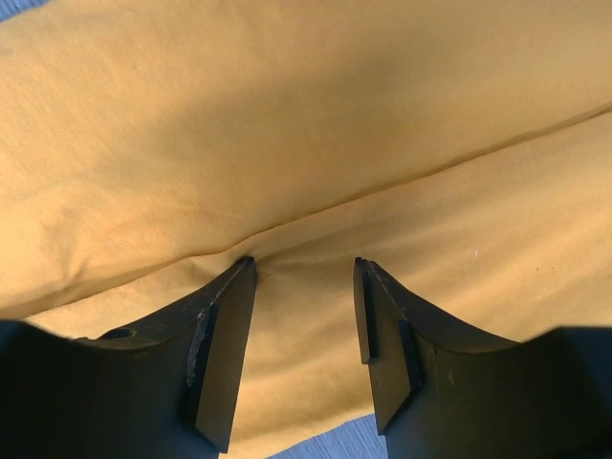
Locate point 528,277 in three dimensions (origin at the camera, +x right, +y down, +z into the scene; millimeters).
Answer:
(104, 23, 175)

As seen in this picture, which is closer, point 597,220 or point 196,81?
point 196,81

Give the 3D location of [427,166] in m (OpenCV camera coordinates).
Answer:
(0.047, -0.024, 0.146)

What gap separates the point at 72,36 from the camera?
11.0 centimetres

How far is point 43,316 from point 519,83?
199mm

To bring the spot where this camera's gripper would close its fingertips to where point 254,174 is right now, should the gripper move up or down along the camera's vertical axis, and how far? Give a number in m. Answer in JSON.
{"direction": "up", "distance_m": 0.037}

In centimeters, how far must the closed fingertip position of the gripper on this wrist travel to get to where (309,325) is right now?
2.9

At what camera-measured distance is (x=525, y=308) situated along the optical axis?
0.18 metres

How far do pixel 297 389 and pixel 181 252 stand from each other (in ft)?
0.30

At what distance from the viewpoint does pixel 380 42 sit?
0.406 ft

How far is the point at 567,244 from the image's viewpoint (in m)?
0.17

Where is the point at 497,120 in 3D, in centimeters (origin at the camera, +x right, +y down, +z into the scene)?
(7.3, -4.2, 14.2)

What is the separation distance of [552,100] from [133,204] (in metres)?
0.16

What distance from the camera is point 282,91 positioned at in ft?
0.41

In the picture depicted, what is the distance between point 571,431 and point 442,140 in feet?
0.40

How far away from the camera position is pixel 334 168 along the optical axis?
0.14 meters

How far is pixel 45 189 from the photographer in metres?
0.12

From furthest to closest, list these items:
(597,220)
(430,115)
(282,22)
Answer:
(597,220) > (430,115) > (282,22)

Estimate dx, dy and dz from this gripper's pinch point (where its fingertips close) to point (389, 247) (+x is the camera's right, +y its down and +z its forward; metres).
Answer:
(0.037, -0.011, 0.005)

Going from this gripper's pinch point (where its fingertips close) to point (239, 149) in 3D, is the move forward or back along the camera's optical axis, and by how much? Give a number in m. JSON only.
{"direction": "back", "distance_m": 0.019}

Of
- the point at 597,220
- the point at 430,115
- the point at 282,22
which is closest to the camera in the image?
the point at 282,22

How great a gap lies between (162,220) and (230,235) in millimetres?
25

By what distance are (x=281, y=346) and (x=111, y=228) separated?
0.09m

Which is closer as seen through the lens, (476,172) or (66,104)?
(66,104)

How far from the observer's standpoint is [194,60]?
11.9 cm

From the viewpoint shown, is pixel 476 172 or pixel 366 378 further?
pixel 366 378

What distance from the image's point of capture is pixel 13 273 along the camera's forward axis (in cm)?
13.3
